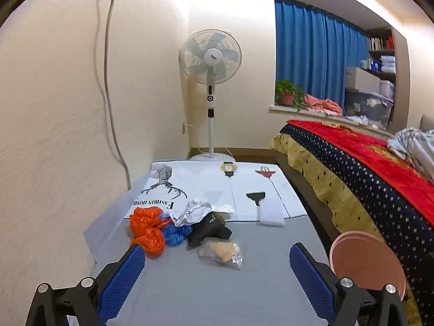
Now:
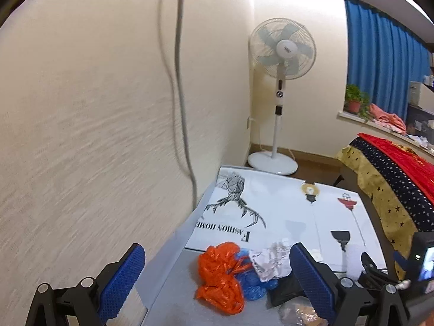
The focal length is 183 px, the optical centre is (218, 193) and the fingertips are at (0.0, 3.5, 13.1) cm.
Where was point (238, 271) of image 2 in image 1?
[161, 226]
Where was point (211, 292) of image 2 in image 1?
[139, 238]
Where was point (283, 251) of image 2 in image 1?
[193, 205]
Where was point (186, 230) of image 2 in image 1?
[123, 204]
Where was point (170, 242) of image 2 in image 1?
[110, 210]
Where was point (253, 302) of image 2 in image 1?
[175, 247]
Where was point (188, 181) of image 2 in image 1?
[121, 167]
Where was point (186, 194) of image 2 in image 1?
[121, 177]
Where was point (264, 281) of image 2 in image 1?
[179, 227]
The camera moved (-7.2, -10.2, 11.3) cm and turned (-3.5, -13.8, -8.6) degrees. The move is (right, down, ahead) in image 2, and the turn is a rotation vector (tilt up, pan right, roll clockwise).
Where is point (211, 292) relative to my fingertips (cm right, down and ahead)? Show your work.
Same point in image 1: (139, 238)
Lens distortion: too large to triangulate
Estimated depth ≈ 25.0 cm
Right of the camera ≈ -1.0 cm
Down from the camera ≈ 15.1 cm
Offset = (right, down, depth) − fingertips = (-1.0, 15.1, 25.0) − (0.0, 3.5, 13.1) = (-1.0, 11.6, 11.9) cm
Between the fingers? no
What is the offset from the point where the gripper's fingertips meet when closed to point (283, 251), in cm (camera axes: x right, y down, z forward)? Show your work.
Same point in image 1: (193, 205)
Lens distortion: too large to triangulate
Estimated depth ≈ 29.6 cm
Right of the camera ≈ 11.4 cm
Down from the camera ≈ 10.3 cm
Offset = (right, down, depth) − fingertips = (11.4, 10.3, 29.6) − (0.0, 3.5, 13.1) = (11.4, 6.8, 16.5) cm
Between the fingers? no
